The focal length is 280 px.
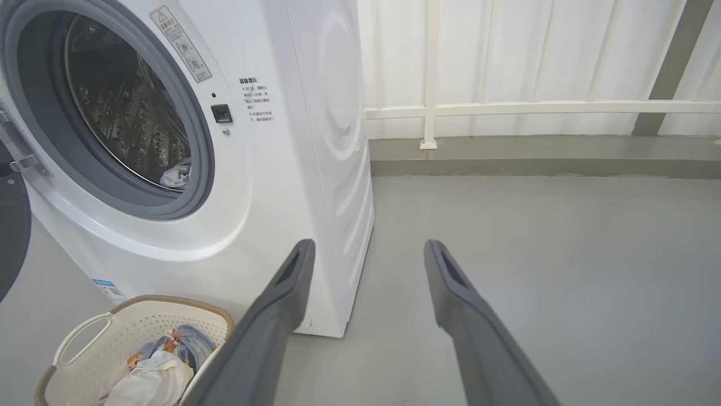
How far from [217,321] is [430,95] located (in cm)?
98.5

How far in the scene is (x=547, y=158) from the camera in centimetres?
99.2

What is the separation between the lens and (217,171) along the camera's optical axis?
394 millimetres

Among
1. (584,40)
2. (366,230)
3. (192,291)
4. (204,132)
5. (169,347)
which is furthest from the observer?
(584,40)

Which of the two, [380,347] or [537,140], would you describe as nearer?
[380,347]

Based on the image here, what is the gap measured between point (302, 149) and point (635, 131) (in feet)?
4.828

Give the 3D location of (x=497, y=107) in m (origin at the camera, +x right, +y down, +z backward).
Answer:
(0.521, -0.363, -1.039)

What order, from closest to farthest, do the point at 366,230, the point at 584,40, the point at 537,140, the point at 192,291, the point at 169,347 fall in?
the point at 169,347
the point at 192,291
the point at 366,230
the point at 584,40
the point at 537,140

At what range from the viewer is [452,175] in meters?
1.087

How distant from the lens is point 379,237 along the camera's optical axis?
2.718ft

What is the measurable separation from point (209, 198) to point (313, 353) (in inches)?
14.15

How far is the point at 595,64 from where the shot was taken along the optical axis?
944 millimetres

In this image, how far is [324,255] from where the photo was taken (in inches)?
17.02

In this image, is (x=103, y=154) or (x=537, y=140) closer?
(x=103, y=154)

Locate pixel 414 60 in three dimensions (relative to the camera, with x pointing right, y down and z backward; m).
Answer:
(0.205, -0.534, -1.024)

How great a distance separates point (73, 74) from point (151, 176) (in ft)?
0.687

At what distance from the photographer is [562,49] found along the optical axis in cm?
93.9

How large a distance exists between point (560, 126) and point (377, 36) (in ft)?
2.788

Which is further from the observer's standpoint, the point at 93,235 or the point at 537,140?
the point at 537,140

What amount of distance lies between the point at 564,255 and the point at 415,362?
473 mm

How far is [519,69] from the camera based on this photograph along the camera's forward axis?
3.272ft

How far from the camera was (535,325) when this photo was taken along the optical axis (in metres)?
0.539

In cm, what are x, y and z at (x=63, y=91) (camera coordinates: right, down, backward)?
(-50.4, -18.9, -43.6)
